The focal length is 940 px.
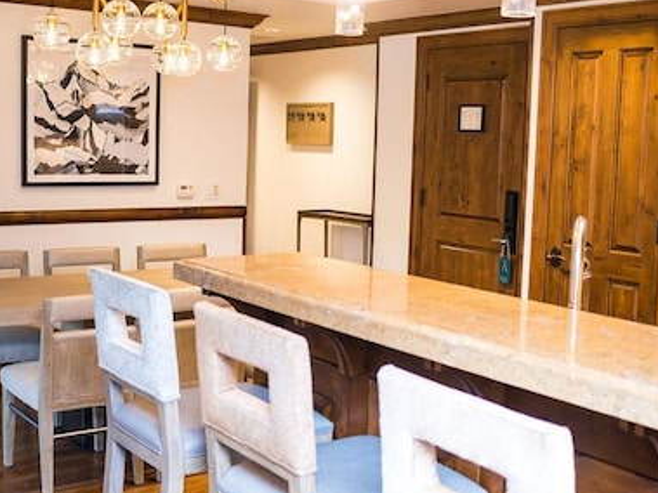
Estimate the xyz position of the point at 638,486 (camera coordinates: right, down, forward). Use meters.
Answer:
(0.64, 0.50, 1.96)

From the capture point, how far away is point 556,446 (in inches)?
52.5

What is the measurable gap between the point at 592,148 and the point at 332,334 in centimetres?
297

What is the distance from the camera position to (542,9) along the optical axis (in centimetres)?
537

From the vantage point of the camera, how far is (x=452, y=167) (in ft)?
20.6

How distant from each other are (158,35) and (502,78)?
2473 millimetres

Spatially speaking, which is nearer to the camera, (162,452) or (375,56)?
(162,452)

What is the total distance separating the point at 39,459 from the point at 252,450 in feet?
8.55

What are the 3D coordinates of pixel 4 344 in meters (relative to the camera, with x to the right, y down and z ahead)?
(-1.56, 0.47, 4.53)

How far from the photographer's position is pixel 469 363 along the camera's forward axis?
1855 millimetres

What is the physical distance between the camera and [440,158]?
637cm

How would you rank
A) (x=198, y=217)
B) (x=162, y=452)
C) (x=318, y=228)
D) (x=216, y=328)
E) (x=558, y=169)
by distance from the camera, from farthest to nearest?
(x=318, y=228), (x=198, y=217), (x=558, y=169), (x=162, y=452), (x=216, y=328)

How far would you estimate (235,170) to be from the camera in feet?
21.7

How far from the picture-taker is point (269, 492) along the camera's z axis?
2.08 m

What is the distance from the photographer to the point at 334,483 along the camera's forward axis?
208cm

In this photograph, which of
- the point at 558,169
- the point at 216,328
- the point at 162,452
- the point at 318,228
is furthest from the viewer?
the point at 318,228

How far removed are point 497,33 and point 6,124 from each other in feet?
10.1

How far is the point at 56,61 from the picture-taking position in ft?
18.8

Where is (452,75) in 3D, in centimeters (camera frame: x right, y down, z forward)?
(82, -114, 622)

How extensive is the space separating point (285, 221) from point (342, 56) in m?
1.59

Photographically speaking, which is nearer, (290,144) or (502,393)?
(502,393)

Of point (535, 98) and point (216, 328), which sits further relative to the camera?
point (535, 98)

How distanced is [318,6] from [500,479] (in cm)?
418
